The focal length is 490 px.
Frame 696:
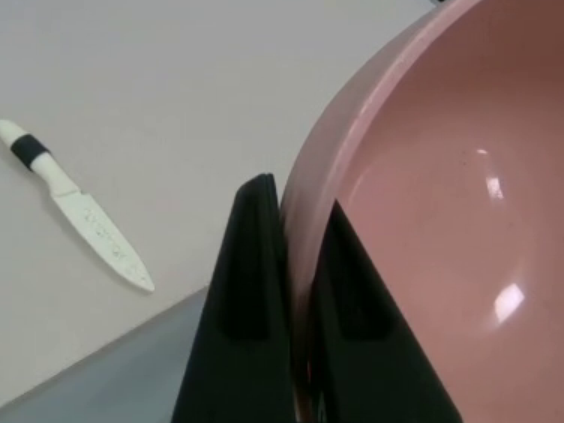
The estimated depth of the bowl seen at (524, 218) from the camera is 16.4 centimeters.
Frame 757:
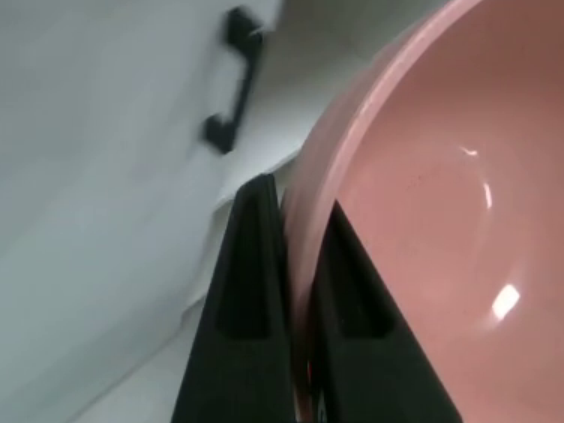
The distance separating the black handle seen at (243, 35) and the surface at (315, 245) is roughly 20.1 centimeters.
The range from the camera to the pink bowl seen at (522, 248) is 16.4 centimeters.
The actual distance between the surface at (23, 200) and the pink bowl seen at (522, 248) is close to 21.8 centimeters.
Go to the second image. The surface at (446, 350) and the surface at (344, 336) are 9.8 centimeters apart.
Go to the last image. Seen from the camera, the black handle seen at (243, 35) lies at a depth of 25.8 centimeters.
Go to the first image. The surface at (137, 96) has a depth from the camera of 46.1 centimeters.
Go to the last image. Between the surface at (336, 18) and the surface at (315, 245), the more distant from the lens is the surface at (336, 18).
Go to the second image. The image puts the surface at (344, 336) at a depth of 7.7 centimeters.
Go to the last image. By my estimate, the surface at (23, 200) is 23.4 centimeters from the camera.
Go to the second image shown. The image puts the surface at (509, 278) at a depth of 16.6 centimeters.
